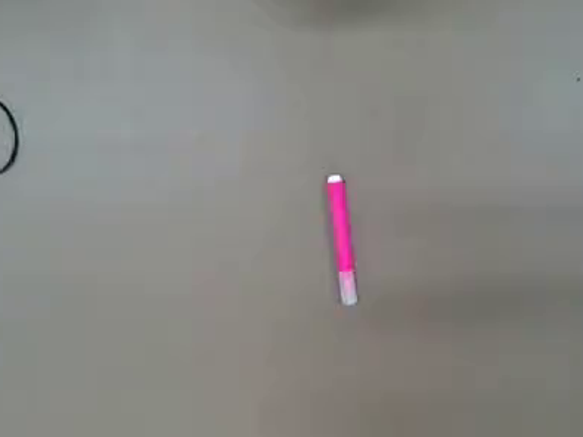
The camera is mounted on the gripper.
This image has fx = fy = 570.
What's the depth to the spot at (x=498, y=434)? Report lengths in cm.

About 60.8 cm.

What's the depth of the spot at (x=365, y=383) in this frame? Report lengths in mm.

It's 606 mm away.

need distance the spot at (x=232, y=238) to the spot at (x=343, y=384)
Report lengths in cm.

Straight line: 19.8 cm.

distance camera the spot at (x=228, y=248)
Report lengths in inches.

Looks like 23.5 in.

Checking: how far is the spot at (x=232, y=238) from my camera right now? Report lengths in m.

It's about 0.595 m away.

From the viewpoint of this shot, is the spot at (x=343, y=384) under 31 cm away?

No

